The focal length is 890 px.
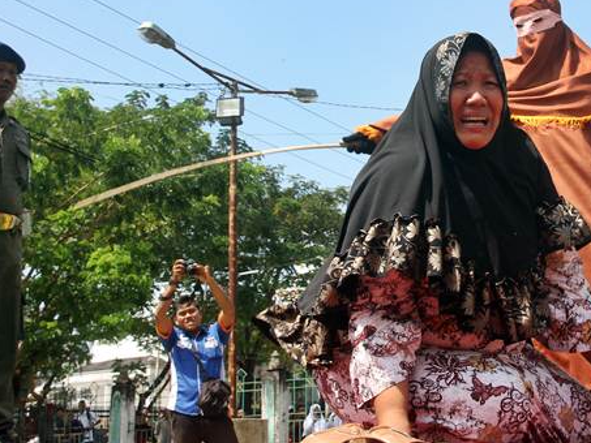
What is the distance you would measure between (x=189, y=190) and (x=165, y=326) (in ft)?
35.6

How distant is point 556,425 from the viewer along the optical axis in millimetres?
2407

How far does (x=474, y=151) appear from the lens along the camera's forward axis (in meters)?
2.60

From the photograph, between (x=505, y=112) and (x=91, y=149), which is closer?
(x=505, y=112)

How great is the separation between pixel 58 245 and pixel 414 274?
1446 centimetres

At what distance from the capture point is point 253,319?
108 inches

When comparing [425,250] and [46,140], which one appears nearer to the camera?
[425,250]

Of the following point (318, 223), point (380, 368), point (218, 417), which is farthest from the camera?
point (318, 223)

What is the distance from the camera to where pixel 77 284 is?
52.2 feet

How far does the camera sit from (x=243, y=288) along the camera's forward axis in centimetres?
2533

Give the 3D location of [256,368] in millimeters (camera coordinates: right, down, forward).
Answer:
(-1265, 4744, 28791)

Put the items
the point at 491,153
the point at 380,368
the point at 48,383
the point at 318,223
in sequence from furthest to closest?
the point at 318,223
the point at 48,383
the point at 491,153
the point at 380,368

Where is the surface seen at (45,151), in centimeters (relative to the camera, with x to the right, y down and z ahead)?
(-468, -130, 1659)

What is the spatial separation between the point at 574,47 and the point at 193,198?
13.3 meters

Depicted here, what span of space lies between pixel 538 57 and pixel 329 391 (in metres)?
2.78

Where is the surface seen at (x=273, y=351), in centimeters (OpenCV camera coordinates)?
(-74, 432, 2966)

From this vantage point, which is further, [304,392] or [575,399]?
[304,392]

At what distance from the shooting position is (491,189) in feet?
8.36

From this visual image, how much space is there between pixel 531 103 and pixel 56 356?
13.9 meters

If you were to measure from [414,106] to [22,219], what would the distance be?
97.3 inches

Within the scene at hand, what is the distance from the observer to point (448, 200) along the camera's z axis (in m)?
2.39

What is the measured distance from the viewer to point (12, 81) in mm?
4454

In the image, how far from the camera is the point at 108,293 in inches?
619
